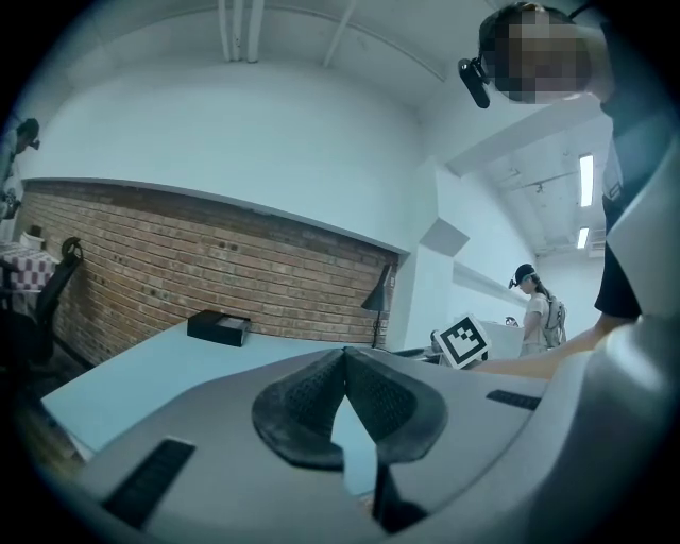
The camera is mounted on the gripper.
### Please tell me the depth of point 385,202 as seen from the camera. Use inches.
38.7

### What's the range from the camera to point 394,197, in inches?
40.0

### Of the two, point 281,182 and point 272,393, which is closest to the camera?
point 272,393

### In this picture, how far from the camera is point 306,238, in inches?
36.5

### Tell me how far into the scene point 355,245 sits, measured from the camera. Use inches.
40.9

